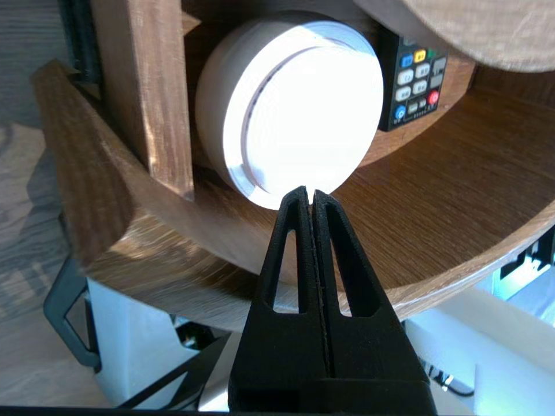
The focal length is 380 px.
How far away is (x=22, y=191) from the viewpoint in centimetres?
61.8

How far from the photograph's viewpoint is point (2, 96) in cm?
55.9

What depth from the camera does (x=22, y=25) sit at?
1.763 feet

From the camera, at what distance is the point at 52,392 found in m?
0.786

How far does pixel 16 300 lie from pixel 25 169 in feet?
0.809

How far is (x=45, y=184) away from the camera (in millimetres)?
630

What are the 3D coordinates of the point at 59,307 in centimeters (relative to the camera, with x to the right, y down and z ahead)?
(-29.2, 13.3, 50.0)

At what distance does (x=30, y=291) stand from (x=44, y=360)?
0.560 ft

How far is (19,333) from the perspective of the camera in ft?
2.300

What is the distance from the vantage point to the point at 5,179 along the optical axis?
0.599 meters

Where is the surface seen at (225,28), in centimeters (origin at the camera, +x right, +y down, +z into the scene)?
(-2.6, -8.8, 18.5)

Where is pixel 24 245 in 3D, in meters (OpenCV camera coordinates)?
(-0.439, 0.066, 0.650)

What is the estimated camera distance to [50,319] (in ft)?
1.664

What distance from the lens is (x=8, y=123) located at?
0.575 metres
